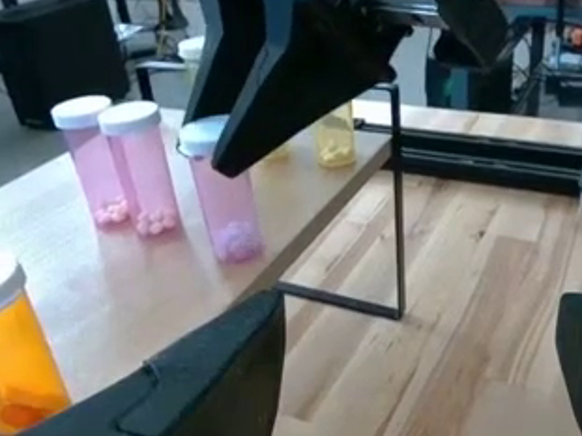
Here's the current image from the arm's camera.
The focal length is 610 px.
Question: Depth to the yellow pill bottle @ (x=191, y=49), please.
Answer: Roughly 36.1 centimeters.

